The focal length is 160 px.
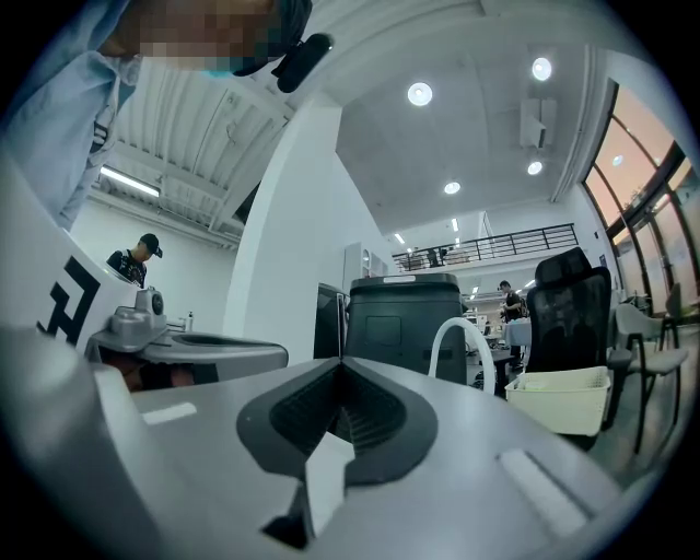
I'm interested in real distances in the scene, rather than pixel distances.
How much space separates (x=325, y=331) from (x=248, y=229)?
26.87 inches

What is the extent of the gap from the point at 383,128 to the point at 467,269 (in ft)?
15.430

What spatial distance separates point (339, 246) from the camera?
2.173 metres

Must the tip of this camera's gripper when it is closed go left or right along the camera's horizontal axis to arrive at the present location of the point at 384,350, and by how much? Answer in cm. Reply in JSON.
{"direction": "right", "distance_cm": 15.6}

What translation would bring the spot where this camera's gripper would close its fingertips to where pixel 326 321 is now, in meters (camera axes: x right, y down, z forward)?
(-0.123, 0.218, 0.849)

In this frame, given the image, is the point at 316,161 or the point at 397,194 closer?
the point at 316,161

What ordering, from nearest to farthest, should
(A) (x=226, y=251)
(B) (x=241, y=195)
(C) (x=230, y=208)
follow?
1. (B) (x=241, y=195)
2. (C) (x=230, y=208)
3. (A) (x=226, y=251)

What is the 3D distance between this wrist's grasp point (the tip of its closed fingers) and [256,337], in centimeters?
35.9

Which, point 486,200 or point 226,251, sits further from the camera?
point 486,200

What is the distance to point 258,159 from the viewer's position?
137.1 centimetres

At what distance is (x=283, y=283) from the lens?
45.4 cm

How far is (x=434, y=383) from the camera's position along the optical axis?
65 millimetres

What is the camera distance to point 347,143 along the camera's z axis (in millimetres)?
3636

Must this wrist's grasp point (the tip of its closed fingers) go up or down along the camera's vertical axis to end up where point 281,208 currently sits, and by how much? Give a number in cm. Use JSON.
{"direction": "up", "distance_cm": 26.2}

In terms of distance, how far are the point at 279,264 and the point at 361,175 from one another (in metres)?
5.155

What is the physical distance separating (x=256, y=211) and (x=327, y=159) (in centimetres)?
45.0

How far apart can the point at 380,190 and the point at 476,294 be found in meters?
4.731

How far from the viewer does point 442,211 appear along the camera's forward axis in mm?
5249

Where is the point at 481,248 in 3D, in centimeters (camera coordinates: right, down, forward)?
(429.7, -86.0, 442.7)

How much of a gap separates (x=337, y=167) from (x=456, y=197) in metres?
4.366

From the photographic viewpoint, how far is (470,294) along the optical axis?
495.0cm

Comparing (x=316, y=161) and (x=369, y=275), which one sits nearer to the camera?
(x=316, y=161)

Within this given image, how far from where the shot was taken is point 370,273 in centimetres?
224.9

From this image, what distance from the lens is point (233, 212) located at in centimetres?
221.5

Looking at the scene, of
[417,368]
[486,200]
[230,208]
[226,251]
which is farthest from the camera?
[486,200]

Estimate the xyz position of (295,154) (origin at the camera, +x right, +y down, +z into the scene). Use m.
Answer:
(-0.201, -0.464, 0.535)

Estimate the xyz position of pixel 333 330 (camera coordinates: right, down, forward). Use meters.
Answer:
(-0.093, 0.340, 0.979)
